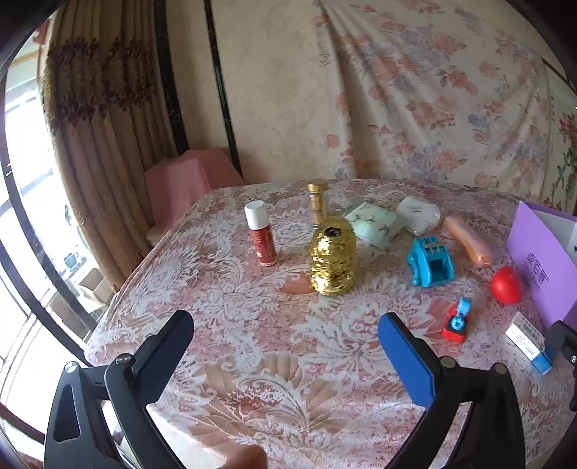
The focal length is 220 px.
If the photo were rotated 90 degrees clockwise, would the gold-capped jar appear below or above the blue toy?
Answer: Above
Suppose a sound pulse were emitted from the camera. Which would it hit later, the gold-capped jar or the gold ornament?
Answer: The gold-capped jar
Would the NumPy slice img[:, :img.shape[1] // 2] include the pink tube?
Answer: No
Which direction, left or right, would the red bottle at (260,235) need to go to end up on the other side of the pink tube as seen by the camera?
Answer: Right
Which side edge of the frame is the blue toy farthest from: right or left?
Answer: Left
